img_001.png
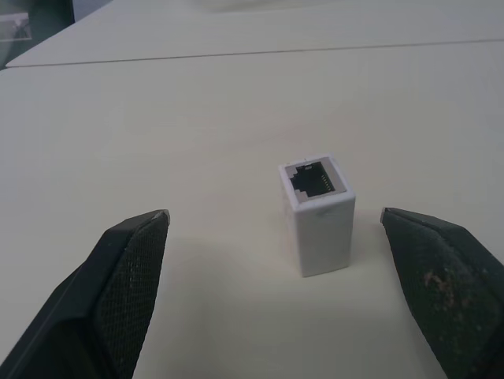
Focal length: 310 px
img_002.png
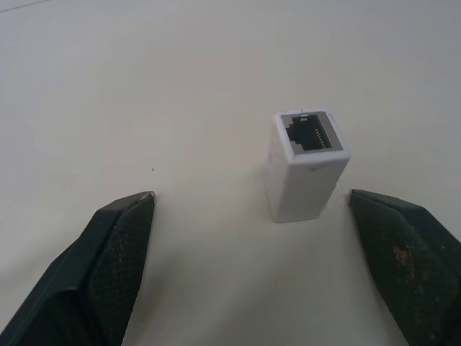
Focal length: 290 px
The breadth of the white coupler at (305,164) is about 26 millimeters.
